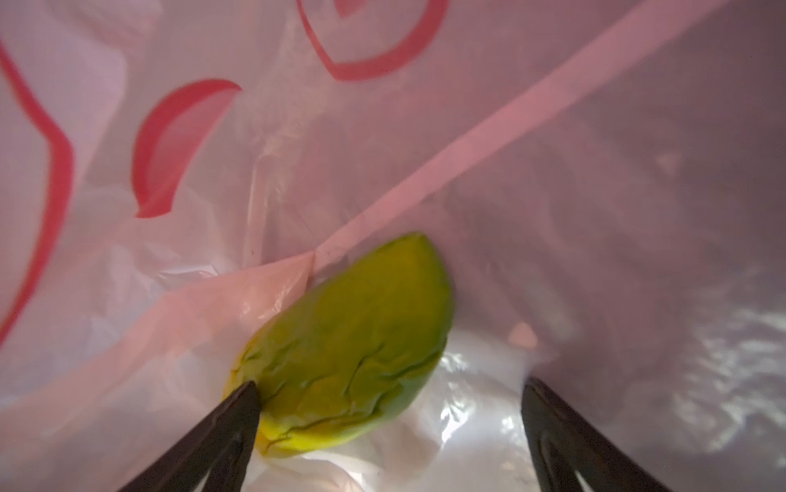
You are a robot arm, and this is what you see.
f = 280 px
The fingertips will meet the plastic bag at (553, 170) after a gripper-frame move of 1.9 inches to the right, 2.7 inches up and 0.7 inches forward.
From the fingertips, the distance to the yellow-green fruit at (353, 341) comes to 0.9 inches.
